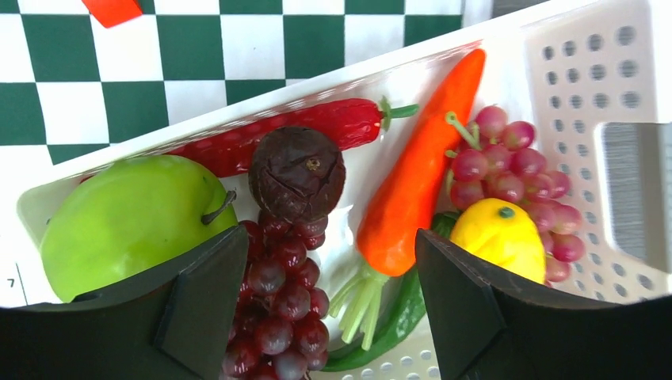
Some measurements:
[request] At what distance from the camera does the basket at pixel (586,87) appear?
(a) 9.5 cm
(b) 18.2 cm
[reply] b
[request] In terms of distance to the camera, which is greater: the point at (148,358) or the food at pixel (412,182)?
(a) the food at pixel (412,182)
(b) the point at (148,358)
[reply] a
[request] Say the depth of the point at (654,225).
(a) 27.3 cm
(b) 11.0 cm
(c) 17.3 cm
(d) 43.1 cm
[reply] c
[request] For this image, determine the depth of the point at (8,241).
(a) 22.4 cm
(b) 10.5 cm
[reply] a
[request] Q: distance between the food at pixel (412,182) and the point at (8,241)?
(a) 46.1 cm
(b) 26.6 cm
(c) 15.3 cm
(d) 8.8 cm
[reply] b
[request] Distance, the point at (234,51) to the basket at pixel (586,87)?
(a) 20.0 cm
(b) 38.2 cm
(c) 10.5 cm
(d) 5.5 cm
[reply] a
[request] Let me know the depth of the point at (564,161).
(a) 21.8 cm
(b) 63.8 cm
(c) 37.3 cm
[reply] a
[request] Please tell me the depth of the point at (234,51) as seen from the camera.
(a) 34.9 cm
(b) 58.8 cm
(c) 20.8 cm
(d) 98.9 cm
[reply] c
